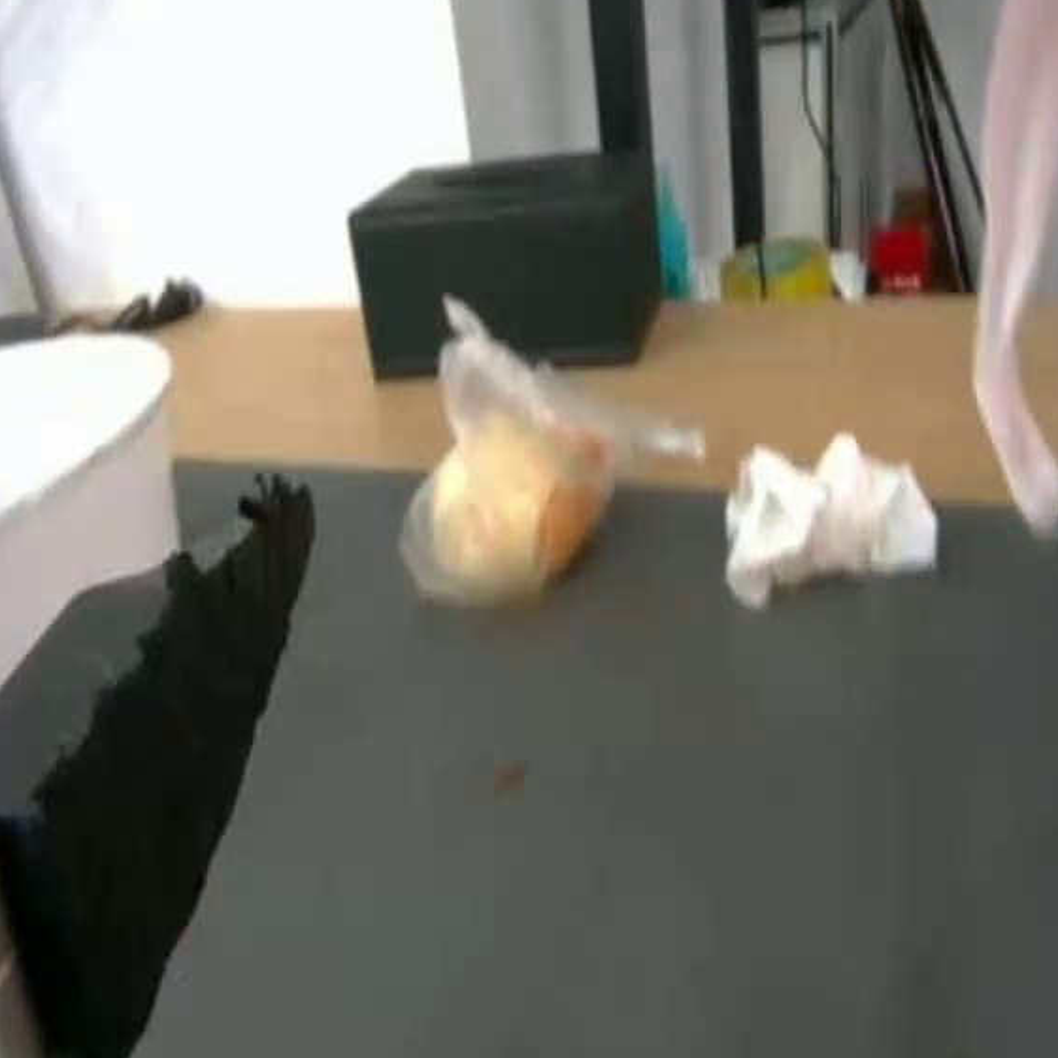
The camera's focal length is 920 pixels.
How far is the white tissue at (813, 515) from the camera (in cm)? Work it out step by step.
Real span ≈ 8.9 cm
Edge pixels: (728, 535), (921, 490)
Span in the image = sqrt((921 - 728)^2 + (535 - 490)^2) = 198 px
Depth = focal length * real span / span in the image = 920 * 8.9 / 198 = 41.4 cm
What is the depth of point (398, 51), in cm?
76.3
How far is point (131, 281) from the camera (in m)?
0.954
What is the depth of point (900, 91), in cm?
278.0
